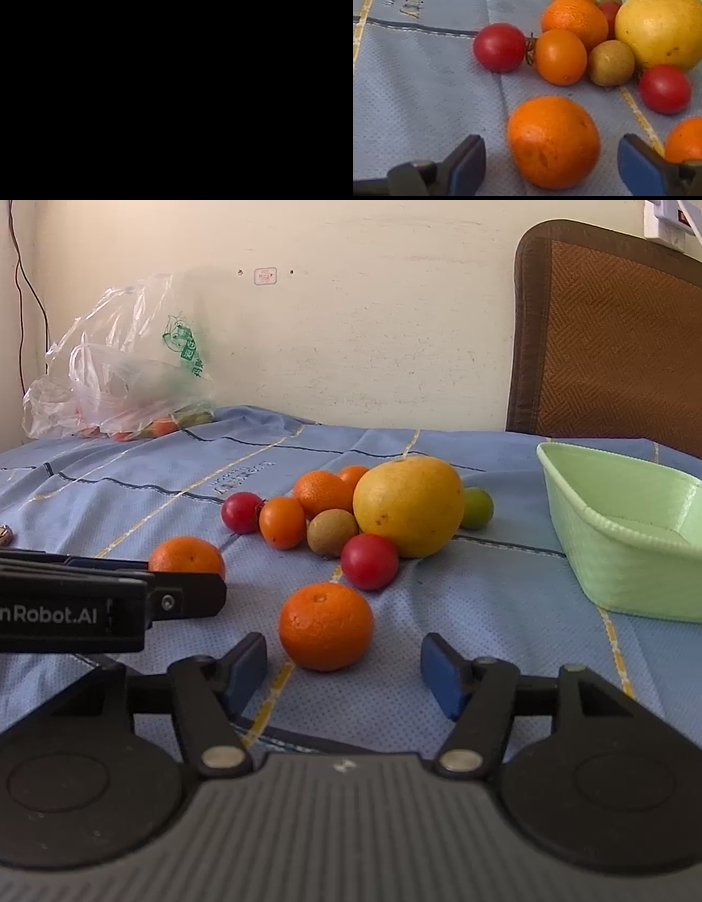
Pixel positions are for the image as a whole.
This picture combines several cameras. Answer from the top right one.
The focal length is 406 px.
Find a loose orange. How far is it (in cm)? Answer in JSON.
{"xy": [553, 142], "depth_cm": 14.2}
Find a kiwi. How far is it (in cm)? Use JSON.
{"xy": [612, 62], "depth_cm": 22.7}
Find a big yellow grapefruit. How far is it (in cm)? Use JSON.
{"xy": [663, 27], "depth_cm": 23.0}
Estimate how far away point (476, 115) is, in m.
0.188
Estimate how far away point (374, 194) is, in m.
0.091
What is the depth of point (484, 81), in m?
0.213
